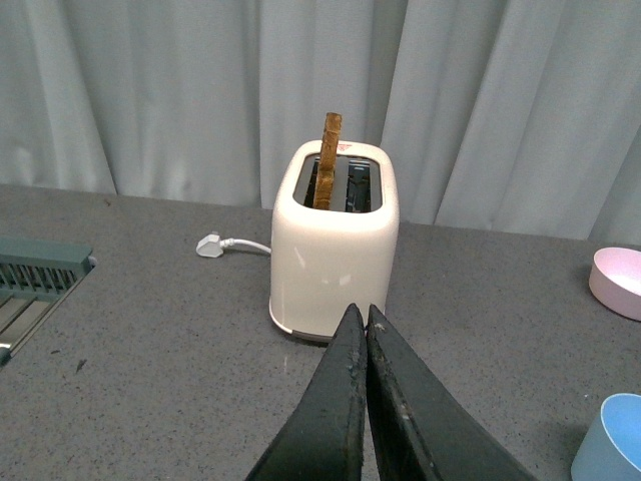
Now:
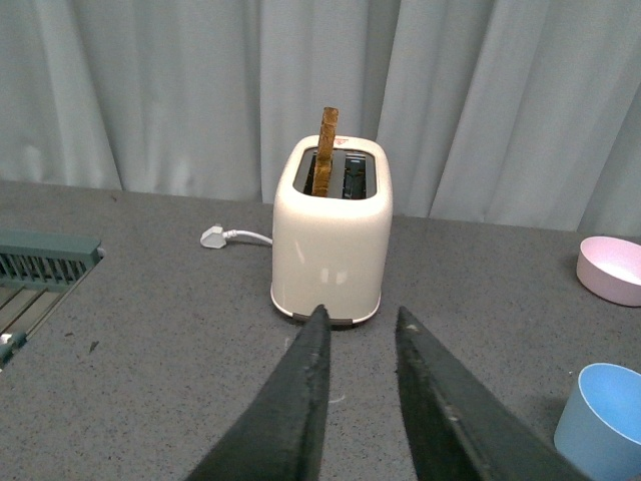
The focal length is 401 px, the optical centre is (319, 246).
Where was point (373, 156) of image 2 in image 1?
[377, 164]
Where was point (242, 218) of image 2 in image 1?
[241, 225]
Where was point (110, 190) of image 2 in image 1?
[104, 194]
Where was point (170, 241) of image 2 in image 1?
[165, 249]
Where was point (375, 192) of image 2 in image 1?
[380, 204]
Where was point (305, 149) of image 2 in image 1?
[307, 156]
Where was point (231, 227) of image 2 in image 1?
[229, 235]
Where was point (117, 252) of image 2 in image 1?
[109, 261]
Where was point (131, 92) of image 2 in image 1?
[125, 93]
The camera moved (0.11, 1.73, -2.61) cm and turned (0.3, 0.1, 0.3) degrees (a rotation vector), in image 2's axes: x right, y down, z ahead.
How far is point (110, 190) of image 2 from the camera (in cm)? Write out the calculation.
Same point in image 1: (104, 194)
Lens distortion: small
With the camera's turn undone = (104, 194) rotated by (-0.3, -0.1, -0.3) degrees = (103, 197)
Shift in x = 103 − 110 = -7 px, too small to triangulate
Estimated depth ≈ 74.7 cm
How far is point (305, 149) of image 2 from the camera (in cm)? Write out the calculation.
Same point in image 1: (307, 156)
Lens distortion: small
With the camera's turn undone = (307, 156) rotated by (-0.3, -0.1, -0.3) degrees = (306, 158)
Shift in y = 158 − 149 = 9 px, too small to triangulate
Estimated depth ≈ 50.4 cm
